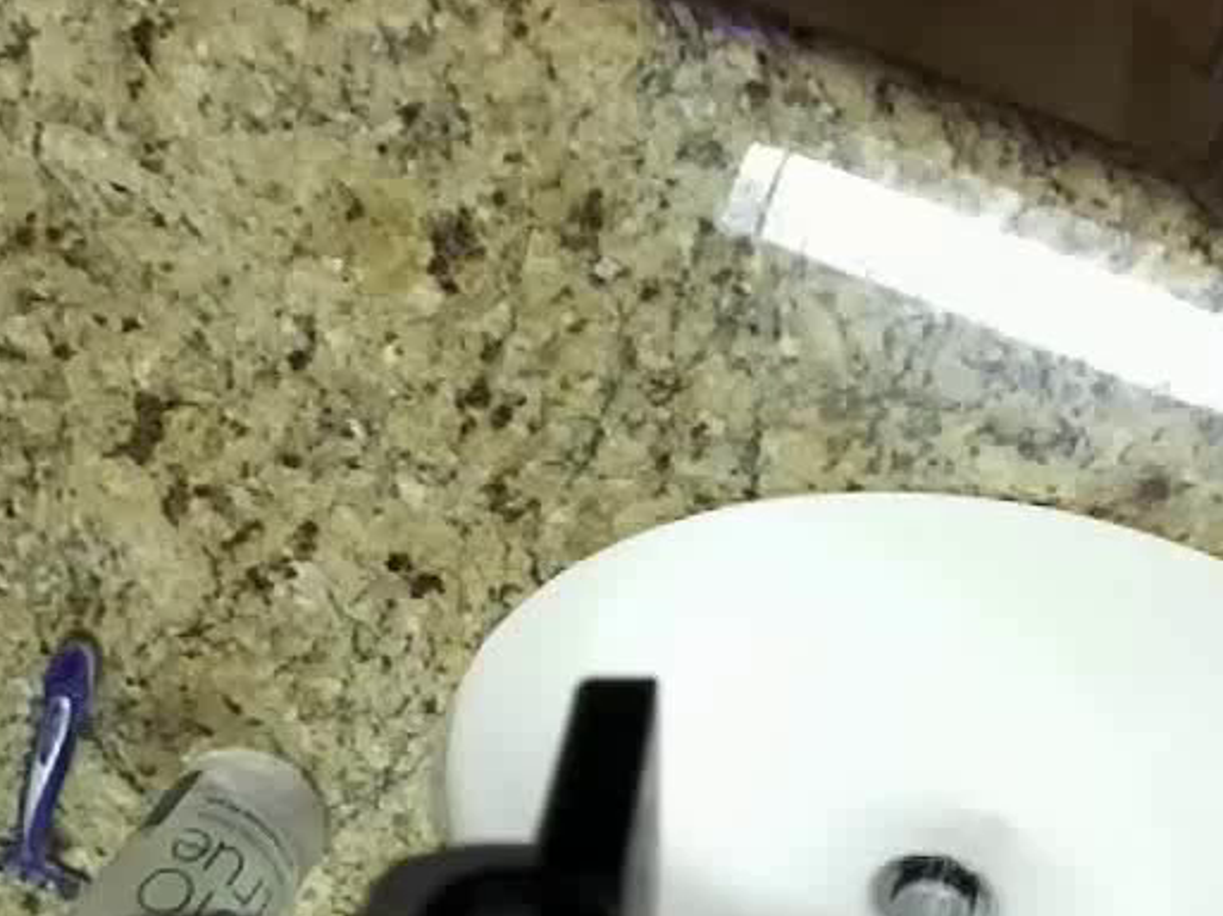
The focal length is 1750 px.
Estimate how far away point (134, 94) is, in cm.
51.2
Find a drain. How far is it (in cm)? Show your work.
Pixel: (928, 895)
Endpoints: (873, 904), (995, 904)
Apparent span = 995 − 873 = 122 px
Actual span ≈ 4.5 cm
Distance = focal length × actual span / apparent span = 1750 × 4.5 / 122 = 64.5 cm
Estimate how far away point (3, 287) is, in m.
0.55
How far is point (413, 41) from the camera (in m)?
0.49
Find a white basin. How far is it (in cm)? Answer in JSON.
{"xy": [981, 681], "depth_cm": 57.8}
